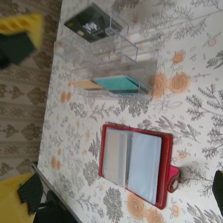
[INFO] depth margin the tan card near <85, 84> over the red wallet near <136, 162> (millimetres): 90
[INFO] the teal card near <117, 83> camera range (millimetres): 289
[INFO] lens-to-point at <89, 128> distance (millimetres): 426
